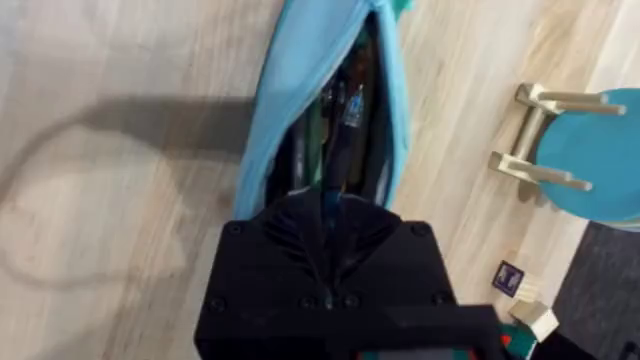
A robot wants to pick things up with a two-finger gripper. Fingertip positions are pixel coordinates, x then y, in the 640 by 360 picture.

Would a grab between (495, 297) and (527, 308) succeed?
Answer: No

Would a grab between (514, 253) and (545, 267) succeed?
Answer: No

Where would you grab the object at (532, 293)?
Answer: [[504, 305], [519, 247]]

